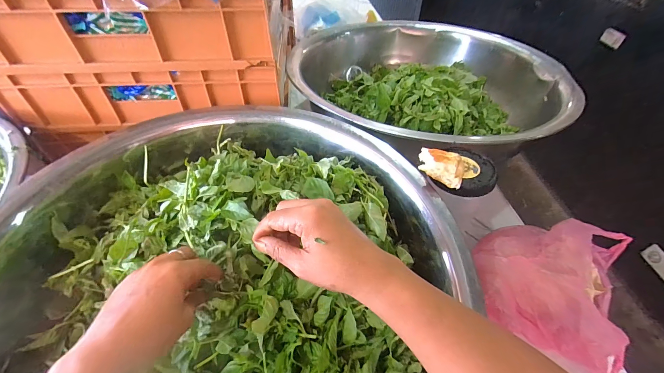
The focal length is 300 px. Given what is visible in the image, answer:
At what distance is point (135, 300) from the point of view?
24.8cm

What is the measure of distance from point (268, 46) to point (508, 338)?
49.9 centimetres

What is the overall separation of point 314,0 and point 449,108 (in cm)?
82.4

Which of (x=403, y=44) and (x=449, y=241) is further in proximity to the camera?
(x=403, y=44)

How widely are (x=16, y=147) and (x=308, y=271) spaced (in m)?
0.524

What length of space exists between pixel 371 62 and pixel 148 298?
0.822 metres

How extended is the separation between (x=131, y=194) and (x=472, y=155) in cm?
51.1

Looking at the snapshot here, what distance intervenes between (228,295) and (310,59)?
1.898 ft

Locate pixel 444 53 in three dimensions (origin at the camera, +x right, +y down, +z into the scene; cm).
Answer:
(32.3, -38.3, 85.9)

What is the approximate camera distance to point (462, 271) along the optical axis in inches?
13.03

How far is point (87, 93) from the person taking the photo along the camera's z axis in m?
0.527

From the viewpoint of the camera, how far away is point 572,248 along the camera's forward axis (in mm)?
434

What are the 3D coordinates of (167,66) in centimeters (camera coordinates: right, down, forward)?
(-27.5, -20.2, 49.9)

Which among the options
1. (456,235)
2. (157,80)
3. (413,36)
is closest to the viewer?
(456,235)

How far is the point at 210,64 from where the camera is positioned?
19.87 inches

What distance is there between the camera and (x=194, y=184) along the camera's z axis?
39.6cm

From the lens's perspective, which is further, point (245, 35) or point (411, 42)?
point (411, 42)

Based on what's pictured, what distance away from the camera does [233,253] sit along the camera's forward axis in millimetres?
347

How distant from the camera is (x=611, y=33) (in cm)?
123.9

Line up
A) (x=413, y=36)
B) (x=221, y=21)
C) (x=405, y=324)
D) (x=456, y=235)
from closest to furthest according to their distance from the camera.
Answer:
(x=405, y=324) < (x=456, y=235) < (x=221, y=21) < (x=413, y=36)

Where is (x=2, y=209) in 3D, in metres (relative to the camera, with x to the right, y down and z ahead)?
(-0.385, 0.027, 0.349)

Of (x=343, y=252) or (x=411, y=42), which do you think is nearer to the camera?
(x=343, y=252)

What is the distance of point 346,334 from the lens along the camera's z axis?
12.64 inches
